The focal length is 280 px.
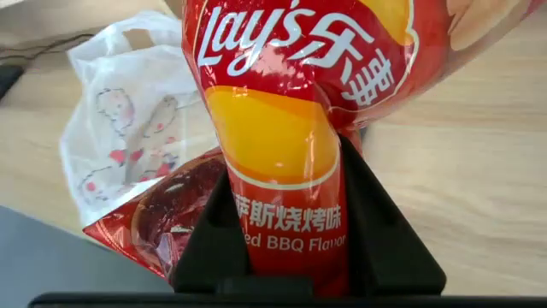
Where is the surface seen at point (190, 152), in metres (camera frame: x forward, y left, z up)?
(0.393, 0.117, 0.002)

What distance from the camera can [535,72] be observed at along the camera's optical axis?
26.9 cm

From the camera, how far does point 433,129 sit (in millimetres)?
279

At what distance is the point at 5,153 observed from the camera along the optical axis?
0.678 m

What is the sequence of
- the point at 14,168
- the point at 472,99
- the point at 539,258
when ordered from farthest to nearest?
the point at 14,168 > the point at 472,99 > the point at 539,258

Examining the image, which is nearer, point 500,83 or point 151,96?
point 500,83

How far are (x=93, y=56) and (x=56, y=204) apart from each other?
0.921ft

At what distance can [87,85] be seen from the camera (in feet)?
1.250

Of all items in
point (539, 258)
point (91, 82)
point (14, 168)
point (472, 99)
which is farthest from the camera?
point (14, 168)

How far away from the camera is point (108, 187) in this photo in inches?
13.69

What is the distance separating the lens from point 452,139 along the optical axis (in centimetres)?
26.8

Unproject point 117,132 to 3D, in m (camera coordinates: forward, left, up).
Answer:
(0.392, 0.220, 0.031)

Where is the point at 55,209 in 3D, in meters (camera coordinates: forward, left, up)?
(0.485, 0.385, -0.097)

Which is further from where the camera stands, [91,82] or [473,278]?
[91,82]

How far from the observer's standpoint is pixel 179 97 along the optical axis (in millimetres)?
453

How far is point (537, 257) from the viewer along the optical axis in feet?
0.674

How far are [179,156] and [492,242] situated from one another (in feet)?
1.186

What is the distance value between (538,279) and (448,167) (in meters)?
0.101

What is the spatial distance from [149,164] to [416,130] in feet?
1.158

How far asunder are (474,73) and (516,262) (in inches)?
7.44

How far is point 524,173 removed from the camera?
0.766 feet

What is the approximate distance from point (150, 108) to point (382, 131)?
0.358 metres

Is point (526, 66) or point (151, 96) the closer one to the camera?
point (526, 66)
